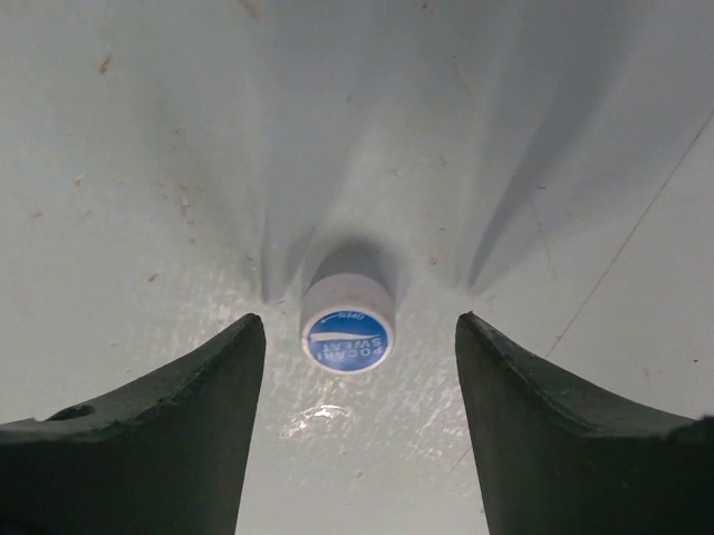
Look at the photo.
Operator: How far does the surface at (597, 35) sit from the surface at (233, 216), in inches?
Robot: 4.1 in or so.
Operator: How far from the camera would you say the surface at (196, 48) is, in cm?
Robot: About 11.4 cm.
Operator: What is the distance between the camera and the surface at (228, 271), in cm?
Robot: The camera is 14.9 cm from the surface at (228, 271).
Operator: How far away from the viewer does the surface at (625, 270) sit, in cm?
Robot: 15.0 cm or so.
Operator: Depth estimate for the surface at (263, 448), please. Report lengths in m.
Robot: Around 0.197 m.
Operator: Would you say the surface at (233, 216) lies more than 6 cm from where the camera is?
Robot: yep
